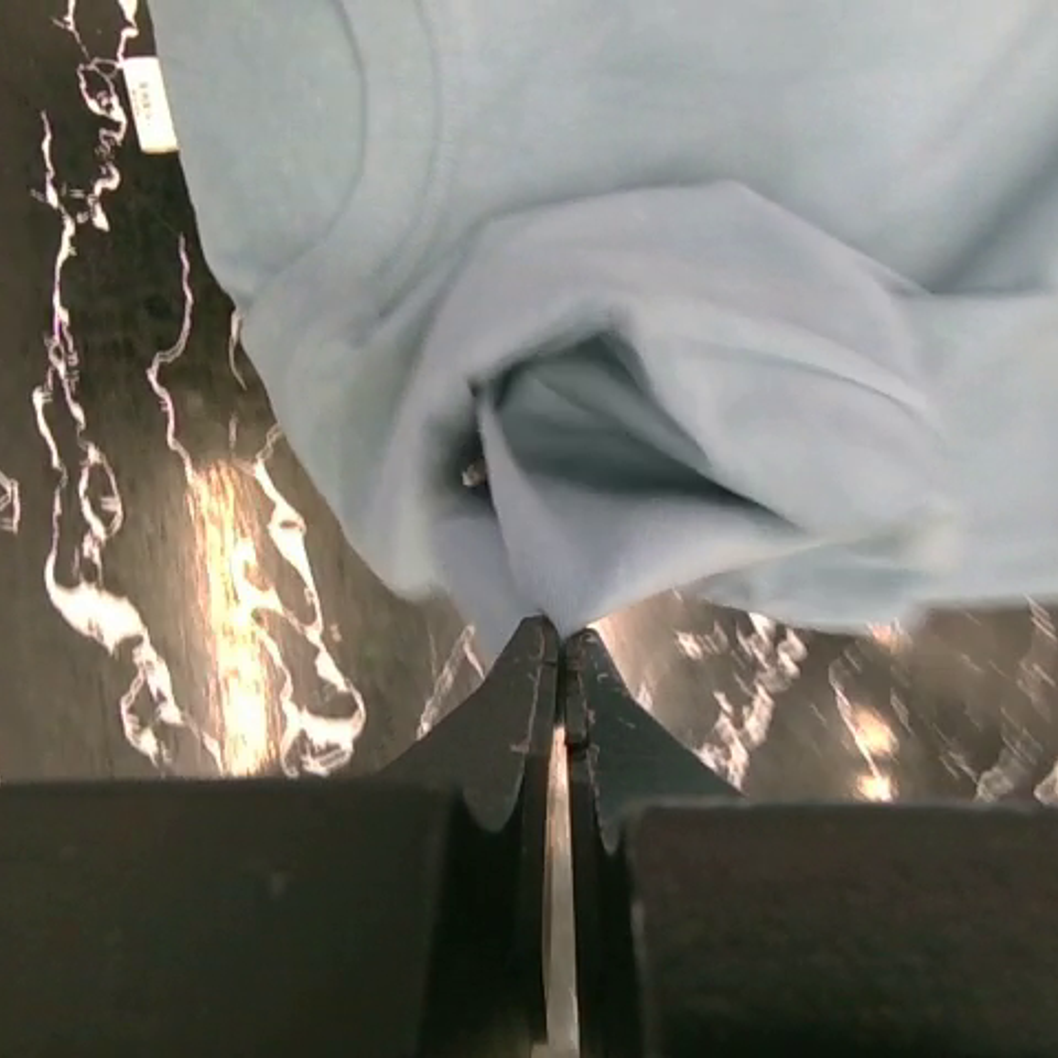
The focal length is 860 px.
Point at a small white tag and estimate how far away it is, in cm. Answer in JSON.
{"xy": [139, 71], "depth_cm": 24.4}
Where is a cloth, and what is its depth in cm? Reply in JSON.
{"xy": [825, 314], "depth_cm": 25.3}
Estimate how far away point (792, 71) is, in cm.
27.6
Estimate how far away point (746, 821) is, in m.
0.039
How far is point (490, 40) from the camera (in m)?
0.259
